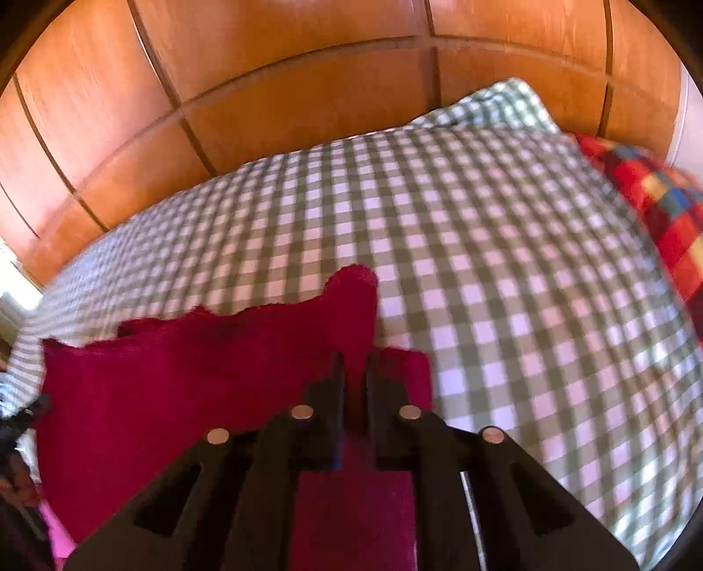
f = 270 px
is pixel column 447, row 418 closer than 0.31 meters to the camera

yes

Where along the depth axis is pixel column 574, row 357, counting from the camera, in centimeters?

around 12.8 centimeters

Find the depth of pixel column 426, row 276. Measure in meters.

around 0.188 meters

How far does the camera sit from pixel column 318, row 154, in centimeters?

around 32.3 centimeters

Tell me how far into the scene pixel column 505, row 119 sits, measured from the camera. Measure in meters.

around 0.300 meters

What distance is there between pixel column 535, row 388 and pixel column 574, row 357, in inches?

around 1.6 inches

